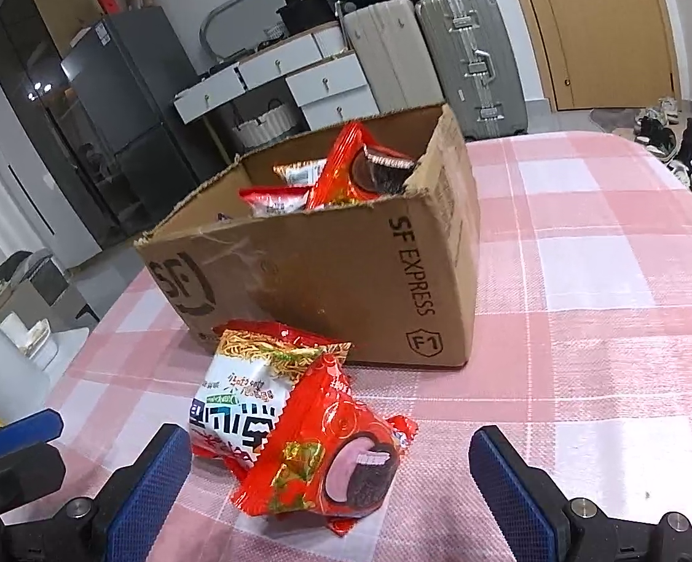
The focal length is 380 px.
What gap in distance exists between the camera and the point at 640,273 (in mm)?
218

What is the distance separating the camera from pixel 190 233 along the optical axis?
0.727 ft

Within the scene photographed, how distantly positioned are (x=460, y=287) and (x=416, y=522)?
0.404 feet

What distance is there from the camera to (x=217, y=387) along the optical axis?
194mm

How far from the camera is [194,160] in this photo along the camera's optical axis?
227.7cm

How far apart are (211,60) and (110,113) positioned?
2.560 ft

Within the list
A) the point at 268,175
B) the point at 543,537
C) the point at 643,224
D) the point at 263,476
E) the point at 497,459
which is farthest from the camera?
the point at 268,175

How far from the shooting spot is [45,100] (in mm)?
2093

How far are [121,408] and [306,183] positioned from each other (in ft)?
0.91

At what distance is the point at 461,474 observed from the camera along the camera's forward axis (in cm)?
16.6

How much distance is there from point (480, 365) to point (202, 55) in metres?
2.79

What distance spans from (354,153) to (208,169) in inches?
95.30

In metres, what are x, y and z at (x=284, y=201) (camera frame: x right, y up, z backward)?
(-0.044, 0.058, -0.268)

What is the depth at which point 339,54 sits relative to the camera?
1.71 metres

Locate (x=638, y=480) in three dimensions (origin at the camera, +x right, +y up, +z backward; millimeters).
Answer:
(144, -89, -121)

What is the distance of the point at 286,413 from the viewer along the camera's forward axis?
0.481 ft

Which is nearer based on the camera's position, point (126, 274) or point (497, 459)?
point (497, 459)

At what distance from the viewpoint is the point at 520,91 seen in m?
1.59

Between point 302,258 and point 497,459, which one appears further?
point 302,258

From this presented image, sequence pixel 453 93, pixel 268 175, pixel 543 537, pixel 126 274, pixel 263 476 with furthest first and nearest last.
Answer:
pixel 126 274, pixel 453 93, pixel 268 175, pixel 263 476, pixel 543 537

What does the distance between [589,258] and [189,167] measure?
2.47 metres

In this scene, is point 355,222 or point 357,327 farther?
point 357,327

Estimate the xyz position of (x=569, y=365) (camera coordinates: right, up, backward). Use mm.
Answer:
(132, -45, -190)
